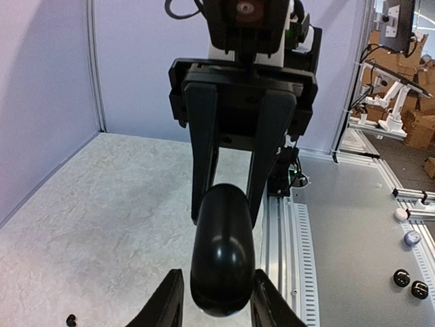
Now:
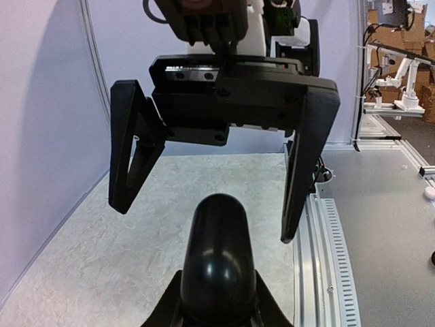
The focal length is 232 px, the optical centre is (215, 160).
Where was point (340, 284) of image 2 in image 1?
[303, 289]
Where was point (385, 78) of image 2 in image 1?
[373, 97]
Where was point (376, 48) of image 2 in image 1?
[371, 66]
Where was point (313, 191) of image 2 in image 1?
[287, 195]
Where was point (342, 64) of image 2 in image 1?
[336, 76]
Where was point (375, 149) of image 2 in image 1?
[353, 163]
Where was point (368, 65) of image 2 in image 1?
[360, 81]
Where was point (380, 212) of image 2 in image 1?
[350, 225]
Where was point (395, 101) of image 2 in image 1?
[379, 121]
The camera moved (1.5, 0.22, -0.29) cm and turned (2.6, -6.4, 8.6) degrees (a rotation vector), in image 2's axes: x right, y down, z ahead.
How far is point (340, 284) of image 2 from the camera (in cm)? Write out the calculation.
Same point in image 1: (303, 289)
Lens distortion: too large to triangulate
Depth by eye ≈ 37.3 cm
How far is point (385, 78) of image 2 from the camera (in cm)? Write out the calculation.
Same point in image 1: (373, 97)
Lens distortion: too large to triangulate
Depth by eye ≈ 97.3 cm
